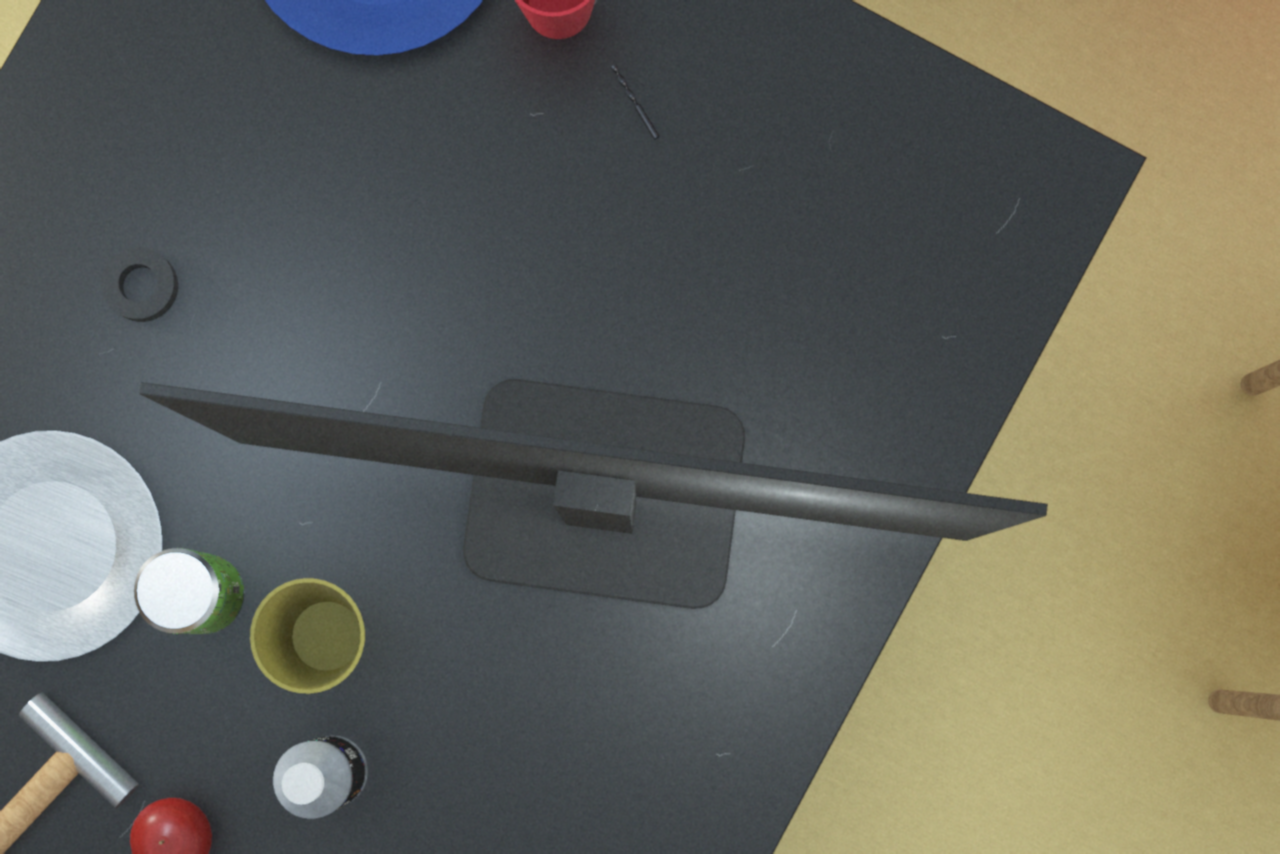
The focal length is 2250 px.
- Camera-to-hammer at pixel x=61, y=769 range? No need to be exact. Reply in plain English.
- It's roughly 1.8 m from the lens.
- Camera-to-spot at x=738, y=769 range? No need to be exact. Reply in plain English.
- It's roughly 1.9 m from the lens.
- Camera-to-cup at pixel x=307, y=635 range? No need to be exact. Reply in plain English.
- It's roughly 1.9 m from the lens.
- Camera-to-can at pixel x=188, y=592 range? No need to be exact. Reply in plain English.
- It's roughly 1.7 m from the lens.
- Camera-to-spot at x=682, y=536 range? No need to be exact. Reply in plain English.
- It's roughly 1.9 m from the lens.
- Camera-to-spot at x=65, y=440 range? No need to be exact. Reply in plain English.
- It's roughly 1.9 m from the lens.
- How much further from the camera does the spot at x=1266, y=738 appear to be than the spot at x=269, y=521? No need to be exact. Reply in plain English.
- 0.8 m farther.
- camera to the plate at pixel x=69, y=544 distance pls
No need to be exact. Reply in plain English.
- The depth is 1.9 m.
